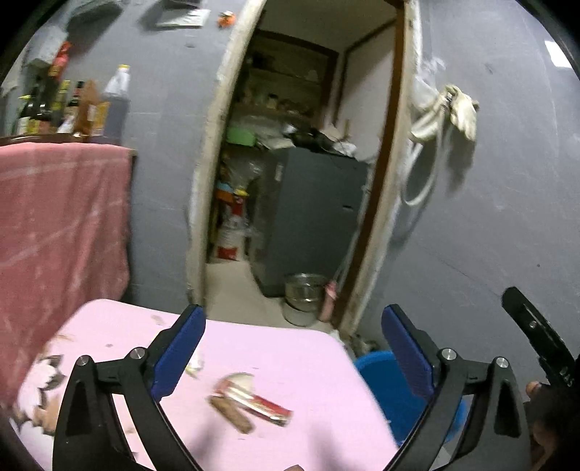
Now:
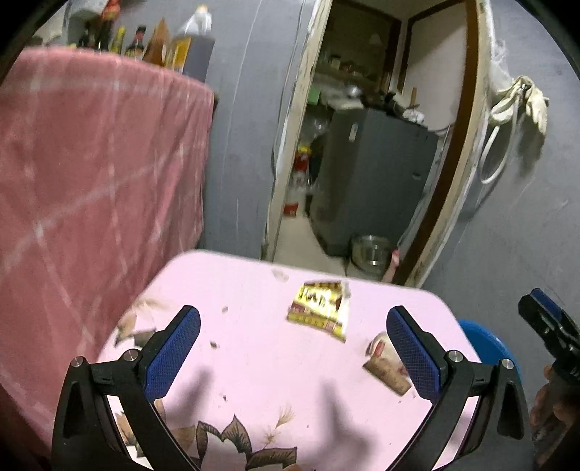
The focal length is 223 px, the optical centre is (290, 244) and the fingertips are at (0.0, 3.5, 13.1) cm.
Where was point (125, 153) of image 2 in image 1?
[43, 221]
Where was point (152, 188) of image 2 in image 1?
[68, 246]
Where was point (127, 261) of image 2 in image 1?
[52, 305]
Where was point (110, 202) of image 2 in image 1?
[34, 259]
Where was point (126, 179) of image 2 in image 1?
[45, 240]
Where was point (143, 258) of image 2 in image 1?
[65, 304]
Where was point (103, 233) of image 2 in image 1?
[31, 283]
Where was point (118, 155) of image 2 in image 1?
[37, 224]
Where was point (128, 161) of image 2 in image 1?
[46, 226]
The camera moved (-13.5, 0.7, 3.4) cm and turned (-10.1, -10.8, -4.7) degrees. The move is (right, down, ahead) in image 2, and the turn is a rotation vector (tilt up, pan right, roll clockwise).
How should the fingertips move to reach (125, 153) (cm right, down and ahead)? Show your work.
In image 1: (43, 221)
Lens distortion: too large to triangulate
Depth by eye ≈ 18.2 cm
Right of the camera ≈ -18.4 cm
Down from the camera ≈ -10.1 cm
From the fingertips = (right, down, depth) - fingertips = (-18.4, -10.1, 18.2) - (0.0, 3.5, 13.1) = (-18.4, -13.6, 5.1) cm
Between the fingers? no
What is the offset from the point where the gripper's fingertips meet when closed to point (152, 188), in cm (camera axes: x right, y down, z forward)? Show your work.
In image 1: (68, 246)
Lens distortion: too large to triangulate
Depth by eye ≈ 26.5 cm
Right of the camera ≈ -19.7 cm
Down from the camera ≈ -7.9 cm
From the fingertips = (right, down, depth) - fingertips = (-19.7, -7.9, 26.5) - (0.0, 3.5, 13.1) = (-19.7, -11.4, 13.4) cm
Between the fingers? no
